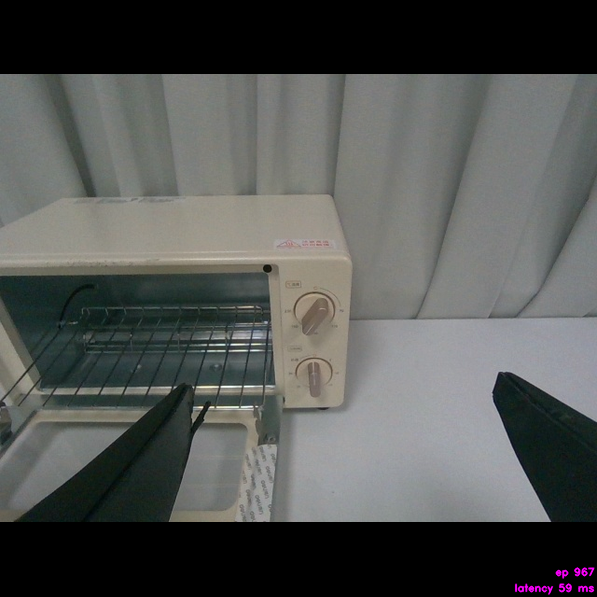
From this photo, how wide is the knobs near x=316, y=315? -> 35 millimetres
